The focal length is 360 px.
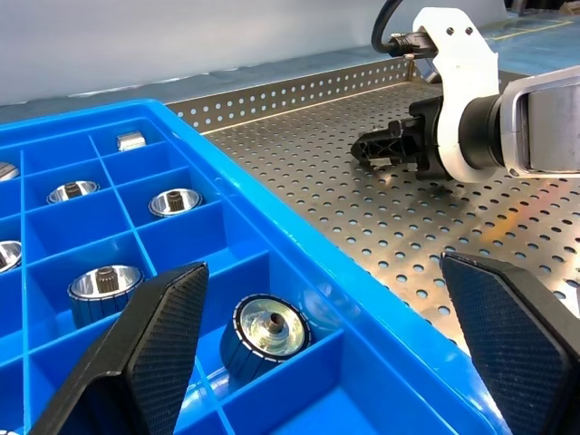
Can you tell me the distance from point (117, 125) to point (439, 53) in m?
0.261

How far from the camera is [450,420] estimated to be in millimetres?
100

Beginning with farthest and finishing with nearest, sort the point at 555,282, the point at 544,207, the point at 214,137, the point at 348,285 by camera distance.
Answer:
the point at 214,137
the point at 544,207
the point at 555,282
the point at 348,285

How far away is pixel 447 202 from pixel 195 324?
0.861ft

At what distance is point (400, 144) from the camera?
0.309 meters

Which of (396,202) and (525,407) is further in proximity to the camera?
(396,202)

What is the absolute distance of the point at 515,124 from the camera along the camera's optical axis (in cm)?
20.4

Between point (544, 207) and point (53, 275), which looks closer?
point (53, 275)

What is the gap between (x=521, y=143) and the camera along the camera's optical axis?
0.684 ft

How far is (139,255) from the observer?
0.199m

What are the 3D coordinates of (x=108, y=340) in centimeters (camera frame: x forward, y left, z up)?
(6.5, 3.4, -2.2)

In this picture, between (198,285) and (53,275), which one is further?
(53,275)

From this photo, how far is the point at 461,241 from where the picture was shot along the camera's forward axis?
0.260 meters

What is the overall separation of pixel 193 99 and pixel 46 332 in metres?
0.323

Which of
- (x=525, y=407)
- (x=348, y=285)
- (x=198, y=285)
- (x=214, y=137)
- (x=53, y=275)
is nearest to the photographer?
(x=525, y=407)

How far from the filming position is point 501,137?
0.711ft

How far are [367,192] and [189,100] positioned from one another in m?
0.242

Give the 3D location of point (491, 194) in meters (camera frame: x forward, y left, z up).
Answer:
(0.310, -0.174, 0.022)

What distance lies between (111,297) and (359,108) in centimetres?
41.1

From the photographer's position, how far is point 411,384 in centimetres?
11.1

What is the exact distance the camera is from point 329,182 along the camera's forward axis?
12.99 inches

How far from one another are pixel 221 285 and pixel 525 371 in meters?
0.129

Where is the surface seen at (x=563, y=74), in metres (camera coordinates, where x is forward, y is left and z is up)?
(0.182, -0.139, 0.074)
